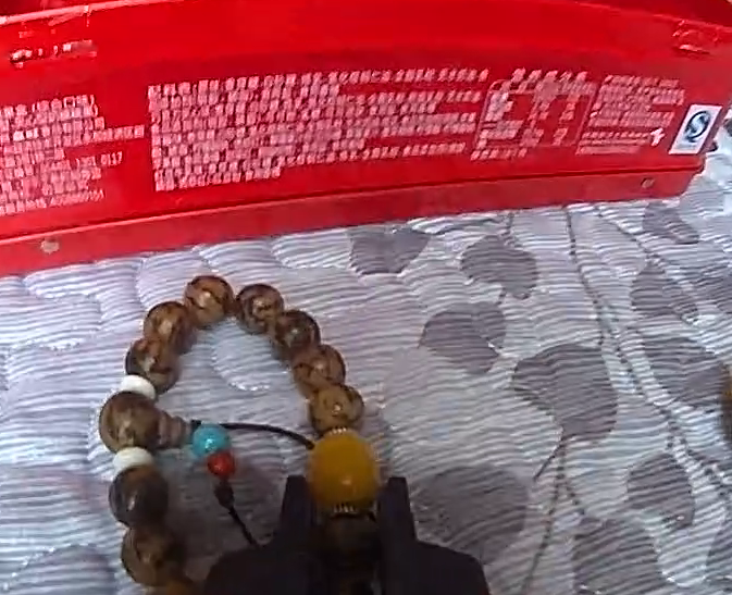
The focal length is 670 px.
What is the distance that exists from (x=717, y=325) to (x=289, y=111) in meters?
0.132

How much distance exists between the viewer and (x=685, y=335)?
0.171 meters

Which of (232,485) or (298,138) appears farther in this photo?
(298,138)

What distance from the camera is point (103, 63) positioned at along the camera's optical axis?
0.391 feet

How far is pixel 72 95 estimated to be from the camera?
12.2 cm

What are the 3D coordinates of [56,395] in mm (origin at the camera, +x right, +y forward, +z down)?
(-66, 131, 20)

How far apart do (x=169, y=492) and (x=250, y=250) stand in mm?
68

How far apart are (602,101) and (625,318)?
59 mm

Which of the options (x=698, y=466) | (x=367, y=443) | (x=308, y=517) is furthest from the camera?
(x=698, y=466)

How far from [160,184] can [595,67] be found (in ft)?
0.369

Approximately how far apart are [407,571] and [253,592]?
0.021 m

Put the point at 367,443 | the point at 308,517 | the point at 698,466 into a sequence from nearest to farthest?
the point at 308,517
the point at 367,443
the point at 698,466

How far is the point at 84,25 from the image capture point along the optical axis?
111 mm

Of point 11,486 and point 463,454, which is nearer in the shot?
point 11,486

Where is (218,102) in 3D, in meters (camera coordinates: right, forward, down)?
(-0.031, 0.135, -0.041)

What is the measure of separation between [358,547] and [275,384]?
0.144ft

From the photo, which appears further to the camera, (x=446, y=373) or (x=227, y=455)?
(x=446, y=373)

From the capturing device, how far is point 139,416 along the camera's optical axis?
120mm

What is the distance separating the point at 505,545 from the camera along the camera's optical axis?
0.409 feet

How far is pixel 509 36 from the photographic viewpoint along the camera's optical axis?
145 millimetres

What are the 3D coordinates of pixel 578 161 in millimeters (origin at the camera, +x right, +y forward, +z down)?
(62, 187, -40)

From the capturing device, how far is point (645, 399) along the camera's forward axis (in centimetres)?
15.5

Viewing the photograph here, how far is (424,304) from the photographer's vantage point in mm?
164
